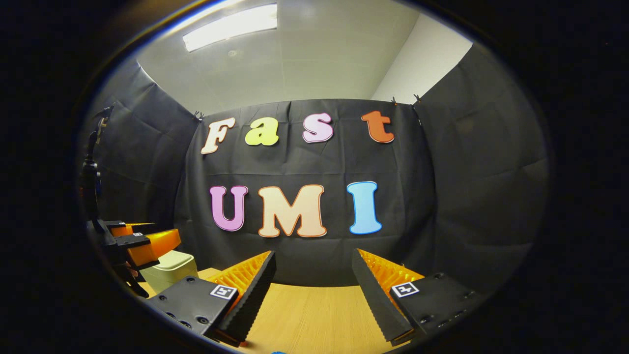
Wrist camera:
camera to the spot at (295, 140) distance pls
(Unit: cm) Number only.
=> 89.0
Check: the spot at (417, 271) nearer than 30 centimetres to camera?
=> No.
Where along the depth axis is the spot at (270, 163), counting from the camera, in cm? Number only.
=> 86.4
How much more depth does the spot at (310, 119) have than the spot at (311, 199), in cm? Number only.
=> 13.3
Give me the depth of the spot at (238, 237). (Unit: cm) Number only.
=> 79.3
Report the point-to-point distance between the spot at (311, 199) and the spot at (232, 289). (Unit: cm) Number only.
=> 71.2
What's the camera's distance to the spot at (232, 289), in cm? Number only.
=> 7.0
